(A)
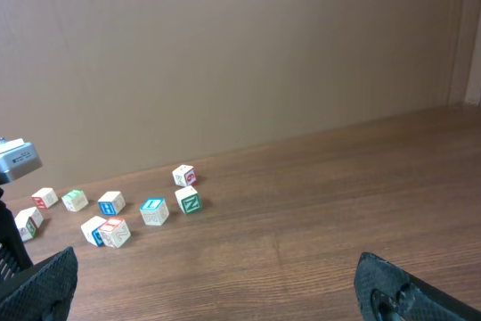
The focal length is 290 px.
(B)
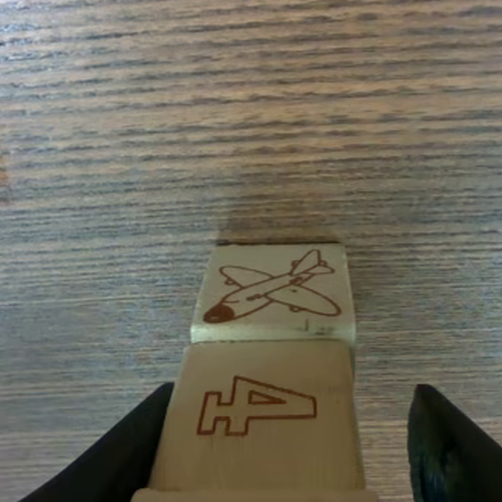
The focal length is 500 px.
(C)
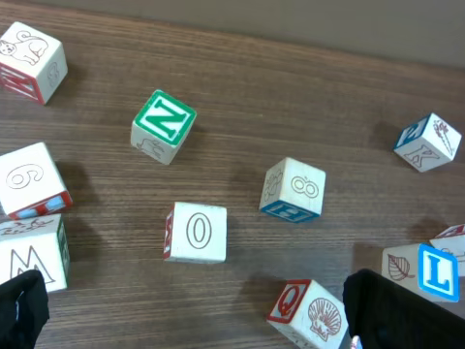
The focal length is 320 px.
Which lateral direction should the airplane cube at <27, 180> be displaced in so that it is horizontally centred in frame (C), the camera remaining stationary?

right

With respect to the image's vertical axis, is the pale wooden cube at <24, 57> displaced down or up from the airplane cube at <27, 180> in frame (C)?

up

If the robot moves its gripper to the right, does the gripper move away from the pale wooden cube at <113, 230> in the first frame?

Yep

